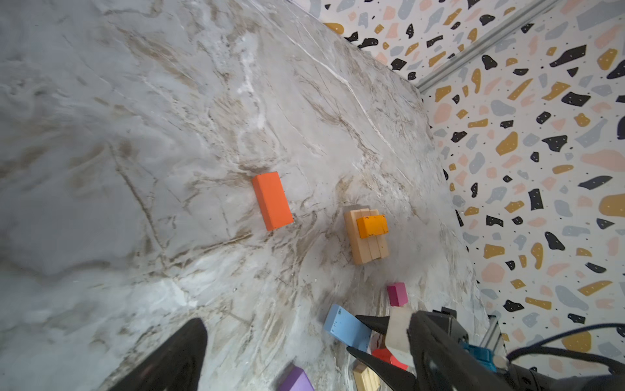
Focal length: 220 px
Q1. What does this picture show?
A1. It shows colourful blocks on a marble-patterned surface, with dark gripper parts at the bottom and a speckled, terrazzo-like pattern on the right.

Q2. What depth does the camera see the spot at pixel (496, 314) at?
A2. 68.7 centimeters

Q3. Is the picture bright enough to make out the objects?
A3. Yes, the scene is well lit and the objects are easy to make out.

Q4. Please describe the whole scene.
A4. Several small blocks in colours such as orange-red, blue, purple and magenta lie on a pale surface with grey and brown marbling, and a yellow-orange block rests on a wooden-looking piece. Dark gripper parts and some cabling come in from the bottom and lower right. Beyond the surface is a white area patterned with pink, black, grey and mustard shapes.

